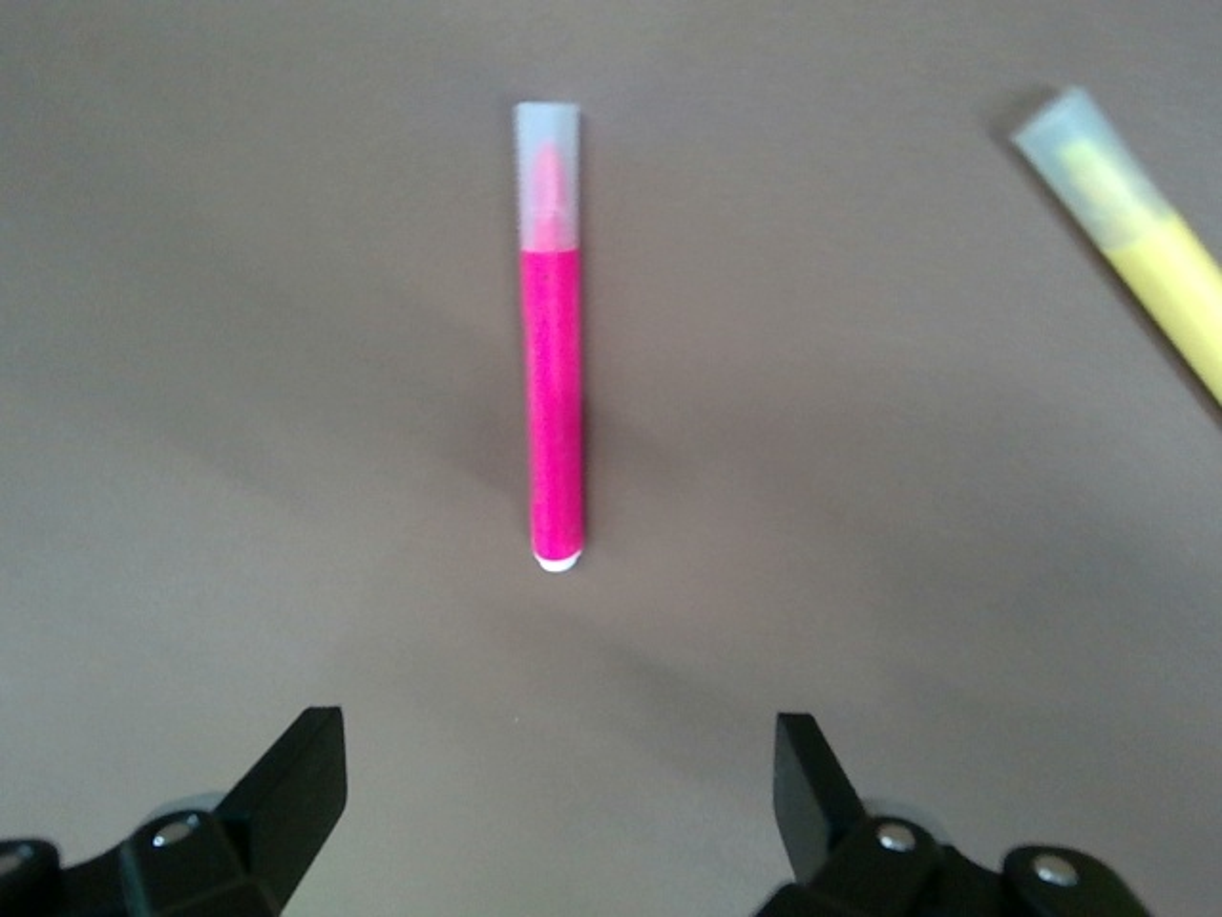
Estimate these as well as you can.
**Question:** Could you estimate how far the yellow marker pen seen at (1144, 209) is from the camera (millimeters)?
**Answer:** 168

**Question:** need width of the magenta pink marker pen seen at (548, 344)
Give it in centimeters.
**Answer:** 1.6

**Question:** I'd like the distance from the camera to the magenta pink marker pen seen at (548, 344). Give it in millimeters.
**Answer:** 201

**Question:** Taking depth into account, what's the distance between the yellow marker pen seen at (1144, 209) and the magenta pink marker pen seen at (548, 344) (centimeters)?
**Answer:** 14.6

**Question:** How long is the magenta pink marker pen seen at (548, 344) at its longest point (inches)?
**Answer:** 5.2

